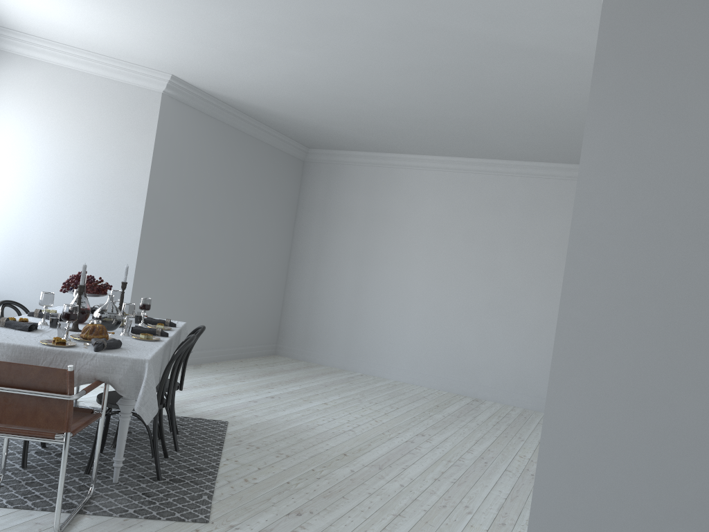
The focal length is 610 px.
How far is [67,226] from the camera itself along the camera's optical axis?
6472mm

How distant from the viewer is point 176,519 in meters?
3.34

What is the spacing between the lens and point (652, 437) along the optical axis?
190cm

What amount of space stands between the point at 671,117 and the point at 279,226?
7890 millimetres

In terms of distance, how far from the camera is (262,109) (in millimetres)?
7739

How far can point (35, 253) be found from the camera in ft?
20.8

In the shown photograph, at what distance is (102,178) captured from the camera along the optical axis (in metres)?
6.60

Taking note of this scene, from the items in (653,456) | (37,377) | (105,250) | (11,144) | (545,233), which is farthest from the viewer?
(545,233)

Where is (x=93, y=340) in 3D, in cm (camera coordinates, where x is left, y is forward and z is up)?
(150, 352, -43)

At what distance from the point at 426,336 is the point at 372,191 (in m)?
2.36

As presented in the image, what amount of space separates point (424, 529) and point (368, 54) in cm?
376

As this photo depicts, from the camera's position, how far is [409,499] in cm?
418

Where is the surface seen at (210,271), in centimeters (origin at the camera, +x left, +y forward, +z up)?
(190, 807, -8)

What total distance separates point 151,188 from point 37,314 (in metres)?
2.86

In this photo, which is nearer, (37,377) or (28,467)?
(37,377)

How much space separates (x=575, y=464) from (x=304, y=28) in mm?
4014

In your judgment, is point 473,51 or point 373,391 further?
point 373,391

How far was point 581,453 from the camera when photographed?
1974 mm

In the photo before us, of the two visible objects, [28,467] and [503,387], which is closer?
[28,467]

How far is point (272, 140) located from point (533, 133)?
149 inches

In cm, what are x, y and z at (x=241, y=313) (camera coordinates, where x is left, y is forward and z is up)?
(163, 888, -69)

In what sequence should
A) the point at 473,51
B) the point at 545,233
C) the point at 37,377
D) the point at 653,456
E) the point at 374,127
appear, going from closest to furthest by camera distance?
the point at 653,456 → the point at 37,377 → the point at 473,51 → the point at 374,127 → the point at 545,233

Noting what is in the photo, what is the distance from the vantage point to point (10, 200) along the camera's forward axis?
621 centimetres
